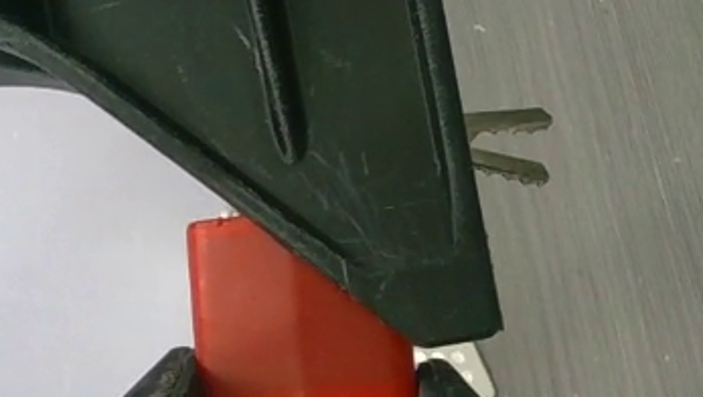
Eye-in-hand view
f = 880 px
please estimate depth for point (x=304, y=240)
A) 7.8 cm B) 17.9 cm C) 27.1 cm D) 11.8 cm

D) 11.8 cm

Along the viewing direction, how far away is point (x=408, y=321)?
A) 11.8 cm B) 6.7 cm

A) 11.8 cm

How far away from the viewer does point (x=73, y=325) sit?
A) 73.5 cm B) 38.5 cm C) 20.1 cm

A) 73.5 cm

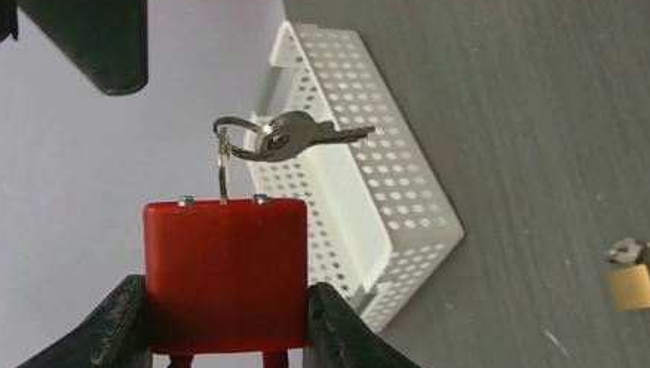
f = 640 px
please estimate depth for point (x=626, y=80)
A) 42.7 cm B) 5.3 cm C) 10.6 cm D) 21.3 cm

A) 42.7 cm

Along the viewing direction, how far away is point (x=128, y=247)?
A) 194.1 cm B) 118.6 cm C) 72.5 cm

C) 72.5 cm

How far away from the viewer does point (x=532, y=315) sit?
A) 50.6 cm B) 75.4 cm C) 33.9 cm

A) 50.6 cm

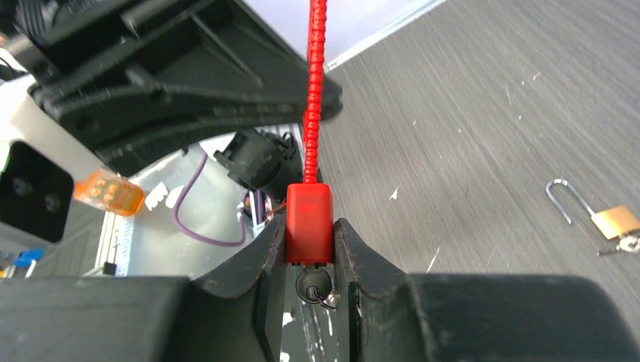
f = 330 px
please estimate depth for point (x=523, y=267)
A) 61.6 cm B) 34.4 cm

B) 34.4 cm

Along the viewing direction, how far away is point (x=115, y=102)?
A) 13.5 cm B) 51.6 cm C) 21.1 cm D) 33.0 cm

A) 13.5 cm

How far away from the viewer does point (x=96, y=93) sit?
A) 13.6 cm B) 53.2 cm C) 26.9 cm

A) 13.6 cm

